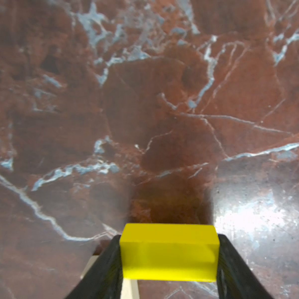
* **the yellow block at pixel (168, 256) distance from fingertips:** 0.011m
